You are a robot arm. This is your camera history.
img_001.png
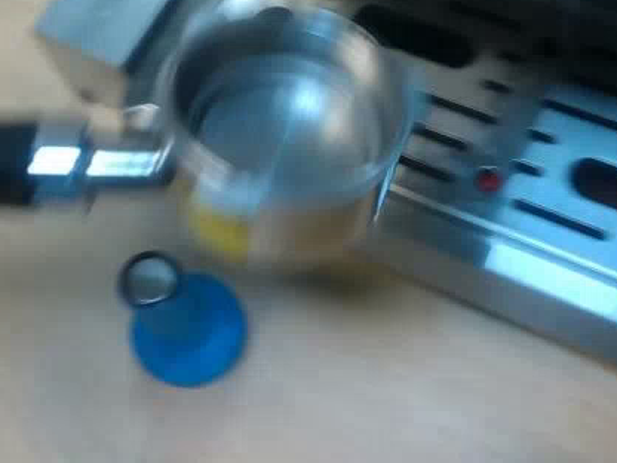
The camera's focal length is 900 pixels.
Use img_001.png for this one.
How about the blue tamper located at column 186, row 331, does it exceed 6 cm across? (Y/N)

N.

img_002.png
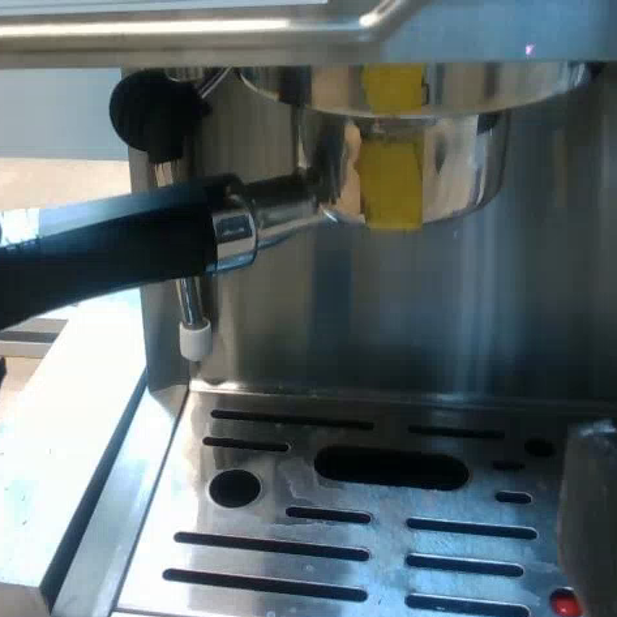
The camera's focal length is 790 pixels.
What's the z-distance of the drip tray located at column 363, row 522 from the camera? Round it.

Its depth is about 27 cm.

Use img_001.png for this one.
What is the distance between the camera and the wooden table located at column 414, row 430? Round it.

I'd estimate 37 cm.

